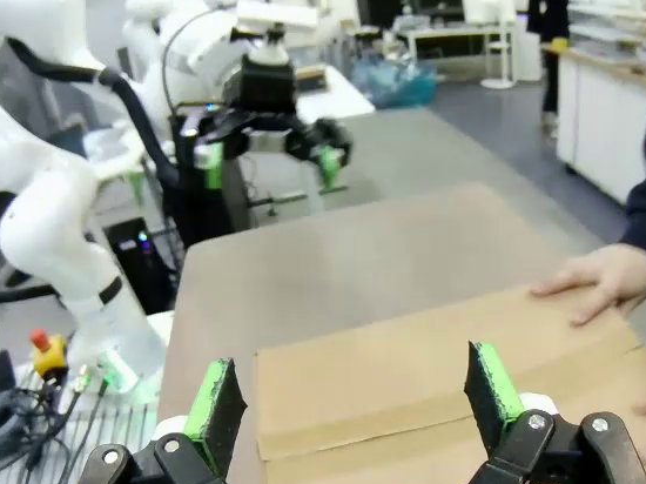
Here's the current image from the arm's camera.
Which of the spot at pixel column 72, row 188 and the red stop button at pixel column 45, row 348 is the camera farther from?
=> That's the red stop button at pixel column 45, row 348.
